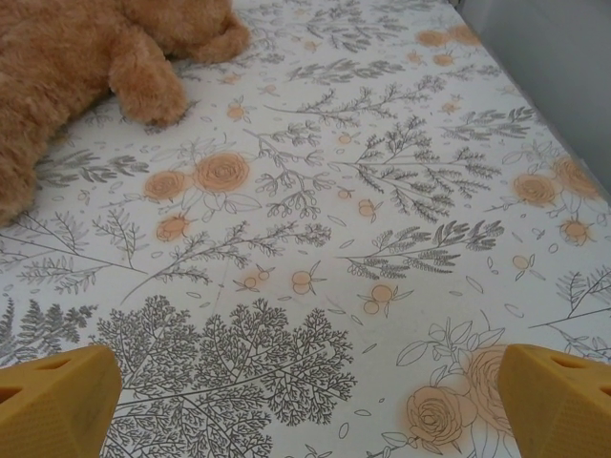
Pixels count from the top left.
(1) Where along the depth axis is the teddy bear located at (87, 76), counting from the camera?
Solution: about 28.3 cm
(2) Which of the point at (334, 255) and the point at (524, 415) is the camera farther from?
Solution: the point at (334, 255)
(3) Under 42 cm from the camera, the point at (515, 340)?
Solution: yes
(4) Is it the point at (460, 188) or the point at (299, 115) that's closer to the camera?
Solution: the point at (460, 188)
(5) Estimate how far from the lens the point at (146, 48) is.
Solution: about 29.0 cm
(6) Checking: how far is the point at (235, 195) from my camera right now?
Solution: about 26.1 cm
